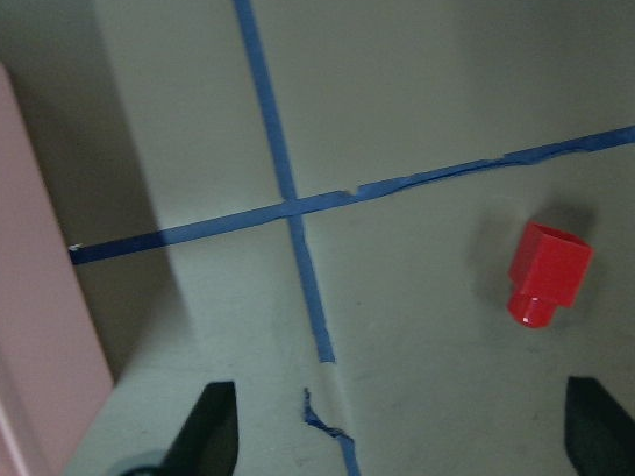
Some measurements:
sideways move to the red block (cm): right 9.5
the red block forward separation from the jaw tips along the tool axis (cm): 14.3
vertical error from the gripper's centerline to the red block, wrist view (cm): up 0.6
